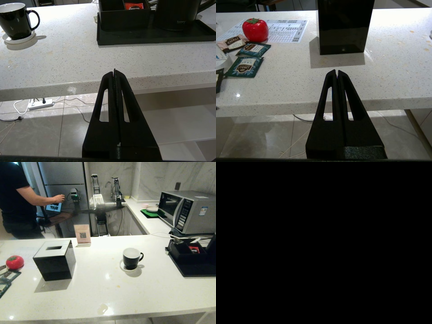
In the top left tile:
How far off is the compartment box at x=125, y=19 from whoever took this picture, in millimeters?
About 473 millimeters
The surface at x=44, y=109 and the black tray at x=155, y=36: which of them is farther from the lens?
The surface at x=44, y=109
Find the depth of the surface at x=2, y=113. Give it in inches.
About 49.1 inches
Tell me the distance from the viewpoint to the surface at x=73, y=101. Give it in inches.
About 52.9 inches
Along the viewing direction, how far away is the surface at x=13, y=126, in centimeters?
About 115.8 centimeters
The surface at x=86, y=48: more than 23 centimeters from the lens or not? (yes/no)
Yes
